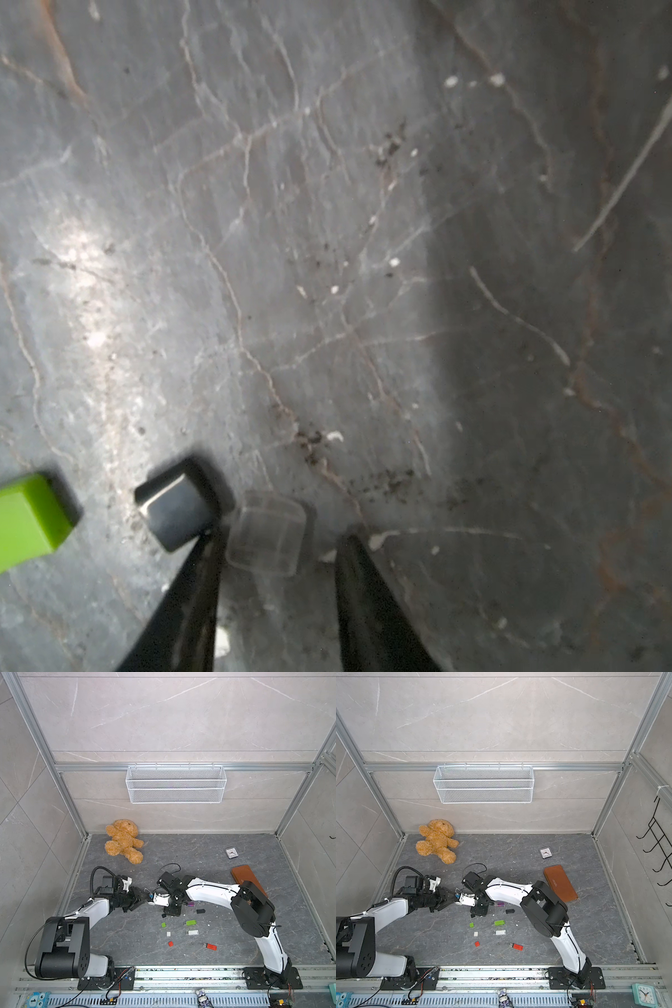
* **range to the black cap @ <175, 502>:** 9.0 centimetres.
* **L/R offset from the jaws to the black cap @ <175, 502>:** 2.7 centimetres left.
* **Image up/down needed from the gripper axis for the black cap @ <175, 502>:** Up.
